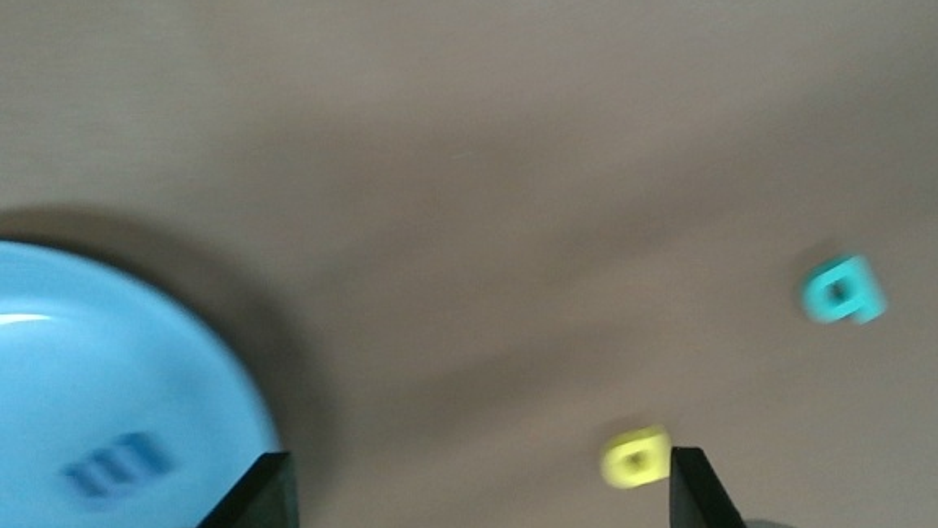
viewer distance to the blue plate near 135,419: 26.4 cm
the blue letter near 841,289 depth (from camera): 26.9 cm
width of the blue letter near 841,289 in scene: 3.0 cm
